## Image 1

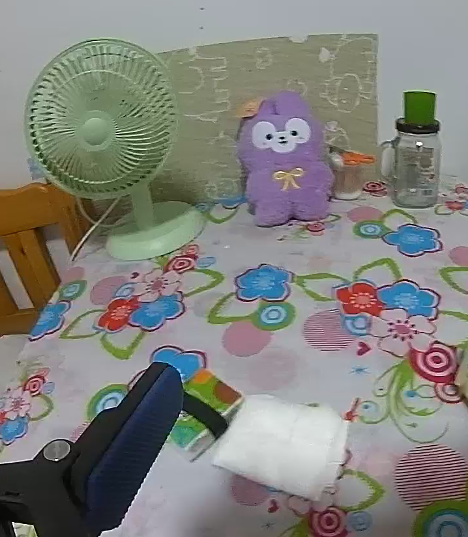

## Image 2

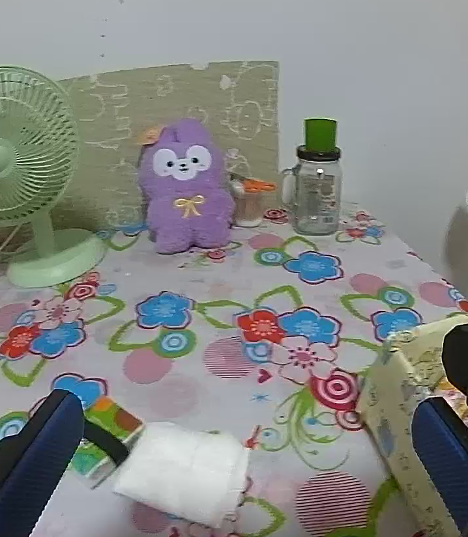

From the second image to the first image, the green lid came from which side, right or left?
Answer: left
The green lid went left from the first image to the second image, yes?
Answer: yes
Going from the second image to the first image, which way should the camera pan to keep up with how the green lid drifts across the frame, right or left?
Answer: right
